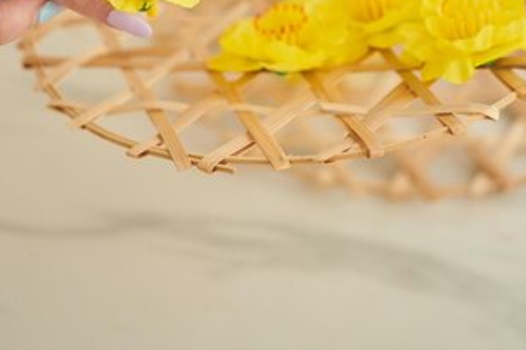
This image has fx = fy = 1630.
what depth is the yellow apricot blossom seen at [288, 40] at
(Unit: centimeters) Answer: 52.2
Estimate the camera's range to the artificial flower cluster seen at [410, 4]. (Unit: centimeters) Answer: 53.1
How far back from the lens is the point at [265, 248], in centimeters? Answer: 54.5
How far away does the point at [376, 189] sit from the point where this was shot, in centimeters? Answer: 56.1
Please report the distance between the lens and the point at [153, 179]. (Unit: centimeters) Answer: 57.2
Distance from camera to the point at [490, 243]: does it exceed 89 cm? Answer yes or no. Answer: No.
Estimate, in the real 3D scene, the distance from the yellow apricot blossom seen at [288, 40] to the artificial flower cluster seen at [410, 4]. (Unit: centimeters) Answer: 4.3
